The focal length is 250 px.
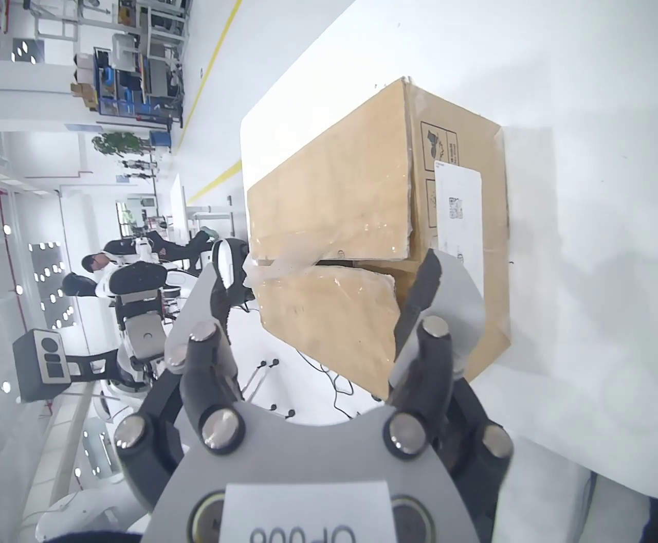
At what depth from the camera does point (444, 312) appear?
84 millimetres

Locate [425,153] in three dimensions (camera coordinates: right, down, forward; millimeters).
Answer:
(68, -72, 156)

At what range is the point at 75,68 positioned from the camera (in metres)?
3.778

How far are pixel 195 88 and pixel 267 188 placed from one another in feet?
14.955

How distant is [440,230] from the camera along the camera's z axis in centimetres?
16.8

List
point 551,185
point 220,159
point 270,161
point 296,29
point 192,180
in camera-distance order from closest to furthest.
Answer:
point 551,185
point 270,161
point 296,29
point 220,159
point 192,180

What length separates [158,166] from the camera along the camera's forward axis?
5562mm

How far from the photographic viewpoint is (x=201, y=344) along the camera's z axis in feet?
0.267

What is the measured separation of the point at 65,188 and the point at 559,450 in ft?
25.277

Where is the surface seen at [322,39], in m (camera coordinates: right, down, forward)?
(0.004, -0.413, 0.428)

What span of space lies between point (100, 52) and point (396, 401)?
6326 mm

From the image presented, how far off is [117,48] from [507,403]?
6027mm

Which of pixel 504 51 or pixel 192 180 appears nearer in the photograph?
pixel 504 51

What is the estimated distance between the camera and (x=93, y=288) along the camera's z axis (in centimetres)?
177.2

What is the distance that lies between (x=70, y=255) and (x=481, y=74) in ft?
25.003

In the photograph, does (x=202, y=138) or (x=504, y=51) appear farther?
(x=202, y=138)

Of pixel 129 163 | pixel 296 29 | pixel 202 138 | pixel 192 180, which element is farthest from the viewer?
pixel 129 163

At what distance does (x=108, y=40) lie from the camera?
378.4cm

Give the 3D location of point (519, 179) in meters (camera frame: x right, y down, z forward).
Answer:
(0.197, -0.086, 0.233)

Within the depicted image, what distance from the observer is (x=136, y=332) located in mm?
284

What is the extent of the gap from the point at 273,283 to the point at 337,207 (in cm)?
17.1

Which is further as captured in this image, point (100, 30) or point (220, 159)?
point (100, 30)

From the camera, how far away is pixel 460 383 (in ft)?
0.281
